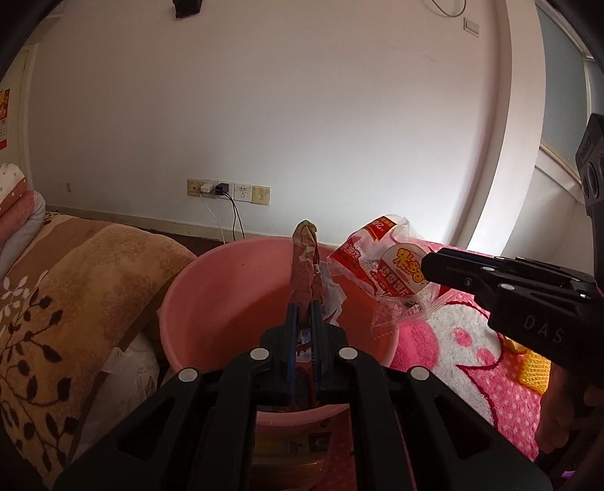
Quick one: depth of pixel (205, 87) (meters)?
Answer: Estimated at 0.769 meters.
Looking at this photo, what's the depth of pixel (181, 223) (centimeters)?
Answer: About 115.2 centimeters from the camera.
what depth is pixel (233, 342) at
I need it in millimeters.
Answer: 308 millimeters.
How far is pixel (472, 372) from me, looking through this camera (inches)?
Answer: Close to 6.9 inches.
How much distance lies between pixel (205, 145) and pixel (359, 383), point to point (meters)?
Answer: The distance is about 1.101 meters.
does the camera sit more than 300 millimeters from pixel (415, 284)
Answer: nope
